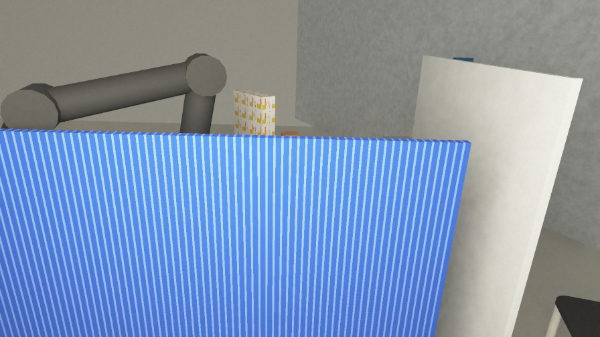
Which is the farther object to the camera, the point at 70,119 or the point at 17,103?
the point at 70,119

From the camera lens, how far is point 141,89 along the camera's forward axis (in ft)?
2.863

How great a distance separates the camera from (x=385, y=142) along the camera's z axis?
29.18 inches

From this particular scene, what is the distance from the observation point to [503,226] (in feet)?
3.083

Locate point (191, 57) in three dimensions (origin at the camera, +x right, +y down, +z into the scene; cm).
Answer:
(-27.5, -28.0, 94.8)

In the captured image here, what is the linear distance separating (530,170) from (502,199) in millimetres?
129

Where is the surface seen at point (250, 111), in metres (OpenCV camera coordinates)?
(-0.179, -0.209, 1.367)

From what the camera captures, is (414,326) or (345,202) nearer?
(345,202)

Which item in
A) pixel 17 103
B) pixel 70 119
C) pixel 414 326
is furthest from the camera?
pixel 414 326

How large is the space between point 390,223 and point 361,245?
7.8 cm

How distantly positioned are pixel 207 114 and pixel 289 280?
0.467 m

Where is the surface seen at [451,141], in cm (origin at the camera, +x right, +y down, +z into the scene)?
(30.4, -5.4, 75.1)

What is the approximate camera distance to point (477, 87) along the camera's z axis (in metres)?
1.088

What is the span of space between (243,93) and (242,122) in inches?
4.28

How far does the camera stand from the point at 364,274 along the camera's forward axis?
0.844 meters

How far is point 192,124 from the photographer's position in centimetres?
96.6

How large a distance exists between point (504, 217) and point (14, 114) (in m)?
1.129

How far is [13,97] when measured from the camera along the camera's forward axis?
29.49 inches

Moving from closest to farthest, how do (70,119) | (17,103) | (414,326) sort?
(17,103) < (70,119) < (414,326)

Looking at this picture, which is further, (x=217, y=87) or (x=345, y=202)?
(x=217, y=87)

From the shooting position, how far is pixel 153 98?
2.964ft

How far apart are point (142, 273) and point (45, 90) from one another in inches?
17.51

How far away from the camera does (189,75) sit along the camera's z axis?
907 millimetres
